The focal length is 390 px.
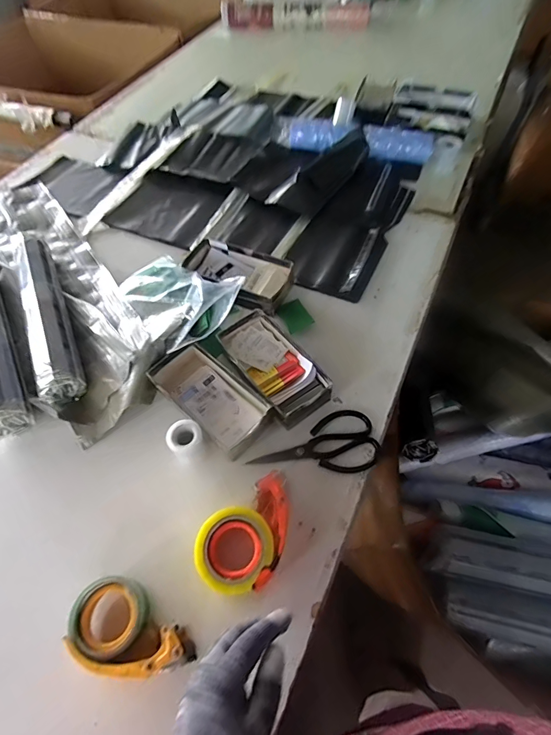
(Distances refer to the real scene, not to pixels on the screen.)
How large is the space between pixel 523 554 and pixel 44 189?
1.49 meters

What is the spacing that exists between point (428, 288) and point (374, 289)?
120 millimetres

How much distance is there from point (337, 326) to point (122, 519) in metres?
0.53

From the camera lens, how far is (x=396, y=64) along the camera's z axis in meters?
1.34

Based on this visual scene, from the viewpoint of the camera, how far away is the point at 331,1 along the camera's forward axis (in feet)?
5.78

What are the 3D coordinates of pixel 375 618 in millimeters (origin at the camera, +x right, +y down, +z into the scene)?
(288, 725, 1122)

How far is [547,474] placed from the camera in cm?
97.8

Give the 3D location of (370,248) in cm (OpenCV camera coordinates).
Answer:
(22.4, -28.0, 91.1)

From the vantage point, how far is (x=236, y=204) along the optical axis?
100.4 centimetres

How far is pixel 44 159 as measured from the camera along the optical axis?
1208mm

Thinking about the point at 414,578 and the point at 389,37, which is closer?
the point at 414,578

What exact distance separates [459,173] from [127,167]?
3.180ft

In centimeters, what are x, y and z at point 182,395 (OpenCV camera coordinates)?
(-17.2, 5.1, 71.4)

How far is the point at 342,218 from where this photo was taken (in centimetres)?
96.5

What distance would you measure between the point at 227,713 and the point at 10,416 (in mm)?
579

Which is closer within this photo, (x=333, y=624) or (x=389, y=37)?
(x=333, y=624)

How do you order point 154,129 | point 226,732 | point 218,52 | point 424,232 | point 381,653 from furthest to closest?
point 218,52 > point 154,129 > point 381,653 > point 424,232 > point 226,732

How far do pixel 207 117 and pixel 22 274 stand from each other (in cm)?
79.9

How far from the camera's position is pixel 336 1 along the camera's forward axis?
69.54 inches

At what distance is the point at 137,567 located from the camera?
0.59 metres

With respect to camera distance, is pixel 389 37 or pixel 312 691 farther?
pixel 389 37

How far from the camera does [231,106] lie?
1.27 metres

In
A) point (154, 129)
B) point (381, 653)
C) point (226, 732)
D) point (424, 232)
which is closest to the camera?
point (226, 732)
